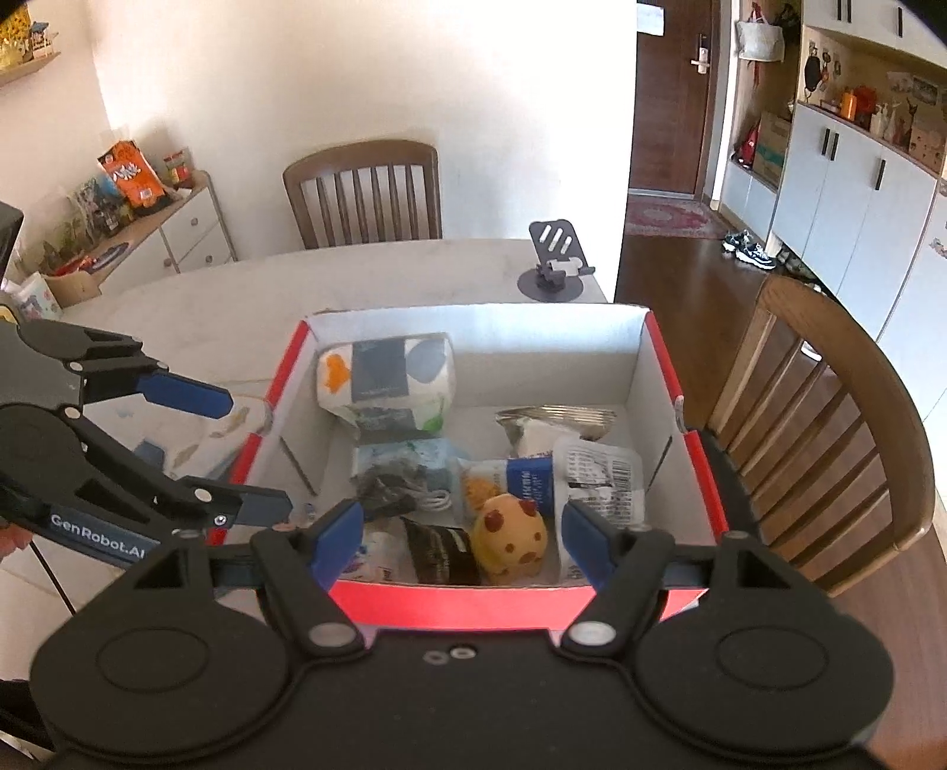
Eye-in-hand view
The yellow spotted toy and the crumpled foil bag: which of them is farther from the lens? The crumpled foil bag.
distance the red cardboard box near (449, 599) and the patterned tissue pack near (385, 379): 0.182 m.
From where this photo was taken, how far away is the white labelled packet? 0.283 m.
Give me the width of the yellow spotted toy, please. 0.047 m.
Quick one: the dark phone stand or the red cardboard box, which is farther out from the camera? The dark phone stand.
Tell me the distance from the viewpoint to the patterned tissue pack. 0.329 m.
